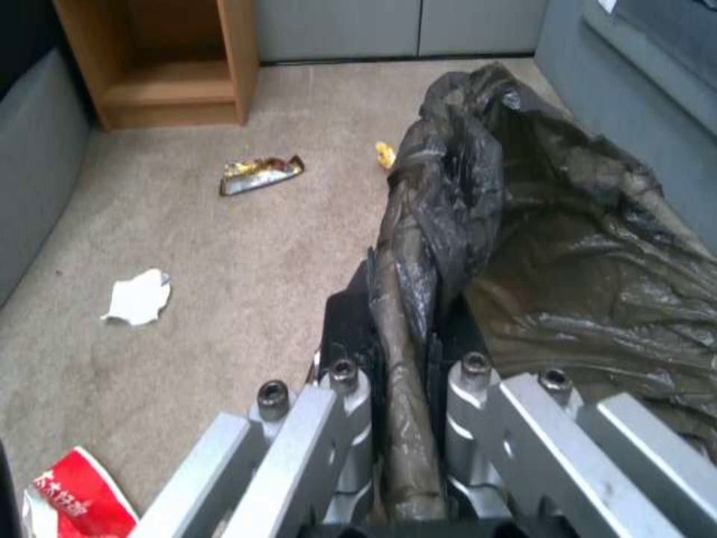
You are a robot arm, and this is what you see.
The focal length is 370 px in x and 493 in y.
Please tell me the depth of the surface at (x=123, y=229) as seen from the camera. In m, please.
0.790
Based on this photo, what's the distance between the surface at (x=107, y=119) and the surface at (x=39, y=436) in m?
0.723
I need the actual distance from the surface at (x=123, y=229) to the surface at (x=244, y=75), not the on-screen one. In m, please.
0.469
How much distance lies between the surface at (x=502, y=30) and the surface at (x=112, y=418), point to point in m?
1.357
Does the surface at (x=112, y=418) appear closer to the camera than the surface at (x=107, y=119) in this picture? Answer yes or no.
yes
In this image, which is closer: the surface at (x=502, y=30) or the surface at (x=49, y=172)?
surface at (x=49, y=172)
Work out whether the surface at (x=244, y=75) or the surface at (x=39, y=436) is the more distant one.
surface at (x=244, y=75)
